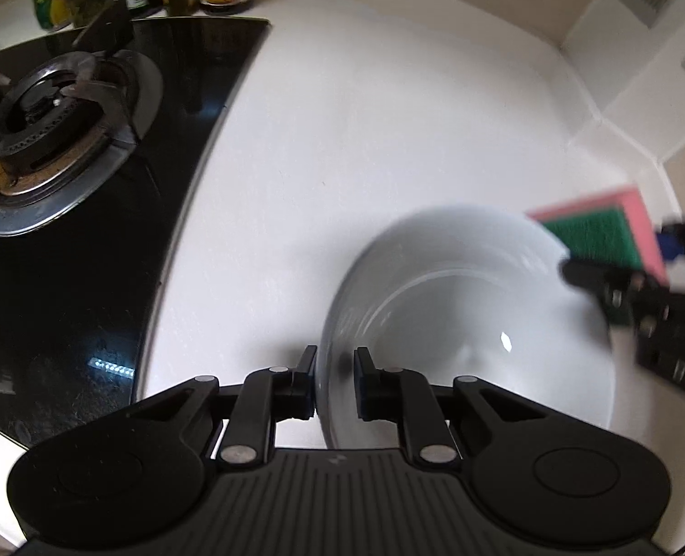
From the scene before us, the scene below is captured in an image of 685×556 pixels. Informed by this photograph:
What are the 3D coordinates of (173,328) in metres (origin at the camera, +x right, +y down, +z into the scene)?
(-0.093, 0.027, 0.169)

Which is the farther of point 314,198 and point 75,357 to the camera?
point 314,198

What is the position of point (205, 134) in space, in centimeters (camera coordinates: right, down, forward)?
(-9.6, -10.0, 21.0)

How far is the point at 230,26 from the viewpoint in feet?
0.848

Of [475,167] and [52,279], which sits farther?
[475,167]

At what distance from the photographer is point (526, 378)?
171 millimetres

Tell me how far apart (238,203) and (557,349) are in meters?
0.207

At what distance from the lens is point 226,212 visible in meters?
0.198

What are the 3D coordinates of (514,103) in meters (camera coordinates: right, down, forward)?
(0.191, -0.192, 0.306)

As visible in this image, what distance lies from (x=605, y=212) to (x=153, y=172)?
0.256 m

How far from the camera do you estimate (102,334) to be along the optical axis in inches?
6.09

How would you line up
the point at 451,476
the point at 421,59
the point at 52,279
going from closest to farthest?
1. the point at 451,476
2. the point at 52,279
3. the point at 421,59

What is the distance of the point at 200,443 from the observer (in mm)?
69

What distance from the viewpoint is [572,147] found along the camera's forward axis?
1.011 feet

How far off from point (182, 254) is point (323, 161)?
11.2cm

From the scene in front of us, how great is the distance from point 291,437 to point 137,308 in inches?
4.31

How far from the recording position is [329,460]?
0.198ft

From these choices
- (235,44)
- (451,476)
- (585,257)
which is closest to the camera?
(451,476)

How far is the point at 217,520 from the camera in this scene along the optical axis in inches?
1.67

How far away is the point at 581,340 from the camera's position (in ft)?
0.478

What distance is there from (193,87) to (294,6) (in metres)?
0.182
